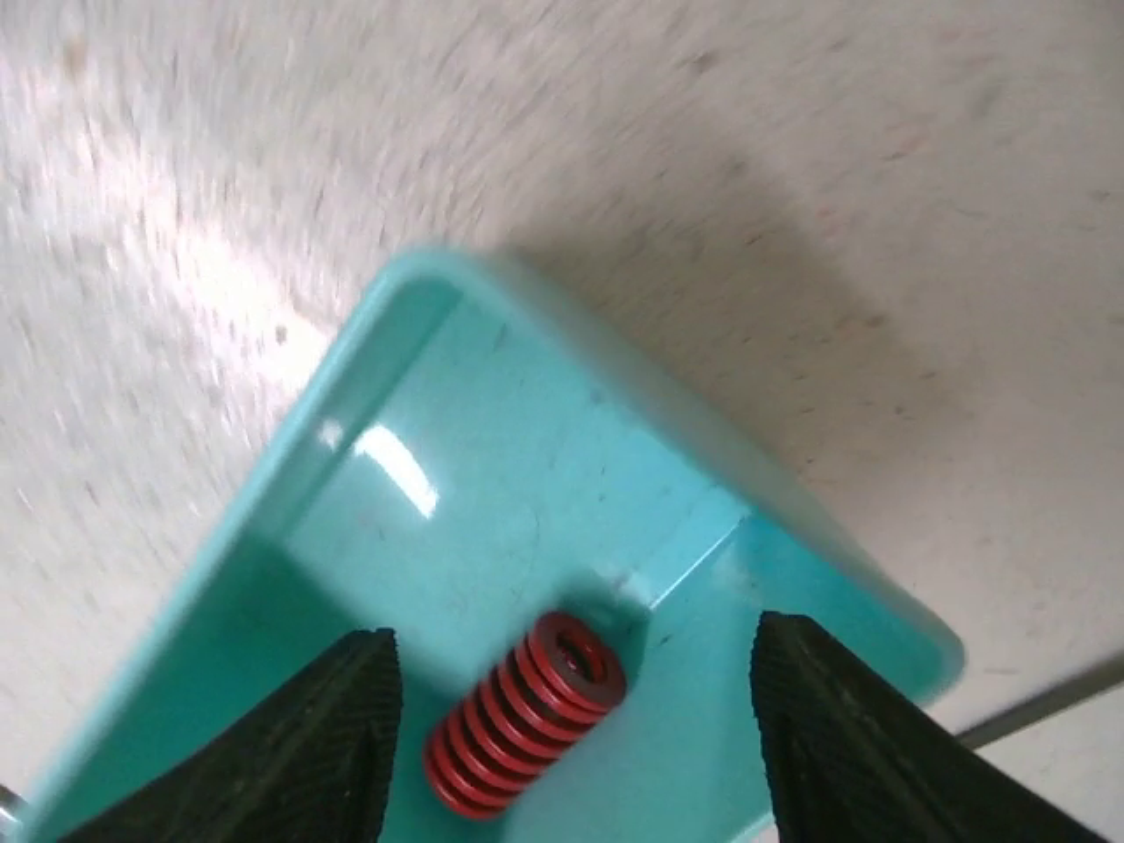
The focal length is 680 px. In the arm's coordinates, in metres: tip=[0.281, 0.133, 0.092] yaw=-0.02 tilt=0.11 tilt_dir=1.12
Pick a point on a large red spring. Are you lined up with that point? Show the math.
Large red spring: pixel (559, 680)
Spot straight below the gripper: (552, 442)
Error right in the picture ≈ 0.001 m
Error up in the picture ≈ -0.050 m
Picture right, in the arm's axes = (cos(yaw), sin(yaw)) = (cos(-0.02), sin(-0.02)) = (1.000, -0.020)
Picture up, in the arm's axes = (-sin(yaw), cos(yaw)) = (0.020, 1.000)
Move = error right × picture right + error up × picture up = 0.001 × (1.000, -0.020) + (-0.050) × (0.020, 1.000) = (0.000, -0.050) m
Goal = tip + move = (0.281, 0.133) + (0.000, -0.050) = (0.281, 0.083) m
Distance to move = √(0.000² + (-0.050)²) = 0.050 m
Lined up (within 0.02 m)? 0.050 ≥ 0.02, so no
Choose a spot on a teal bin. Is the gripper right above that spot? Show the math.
Teal bin: pixel (482, 466)
Spot straight below the gripper: (552, 442)
Error right in the picture ≈ -0.017 m
Error up in the picture ≈ -0.006 m
Picture right, in the arm's axes = (cos(yaw), sin(yaw)) = (cos(-0.02), sin(-0.02)) = (1.000, -0.020)
Picture up, in the arm's axes = (-sin(yaw), cos(yaw)) = (0.020, 1.000)
Move = error right × picture right + error up × picture up = -0.017 × (1.000, -0.020) + (-0.006) × (0.020, 1.000) = (-0.017, -0.006) m
Goal = tip + move = (0.281, 0.133) + (-0.017, -0.006) = (0.264, 0.127) m
Distance to move = √((-0.017)² + (-0.006)²) = 0.018 m
Lined up (within 0.02 m)? 0.018 < 0.02, so yes
